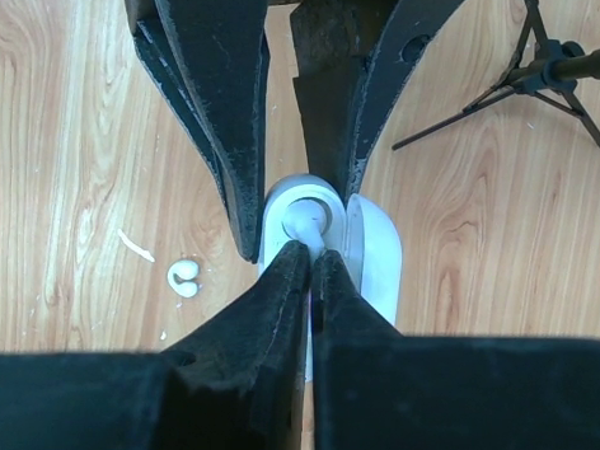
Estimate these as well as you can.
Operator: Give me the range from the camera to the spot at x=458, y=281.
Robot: 45.0 cm
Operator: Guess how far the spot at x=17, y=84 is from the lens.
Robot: 38.3 cm
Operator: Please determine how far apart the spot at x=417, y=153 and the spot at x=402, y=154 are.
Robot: 1.3 cm
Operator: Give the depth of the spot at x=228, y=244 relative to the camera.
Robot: 42.1 cm
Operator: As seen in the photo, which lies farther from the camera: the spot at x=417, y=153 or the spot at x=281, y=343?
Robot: the spot at x=417, y=153
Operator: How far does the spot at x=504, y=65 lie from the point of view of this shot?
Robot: 42.3 cm
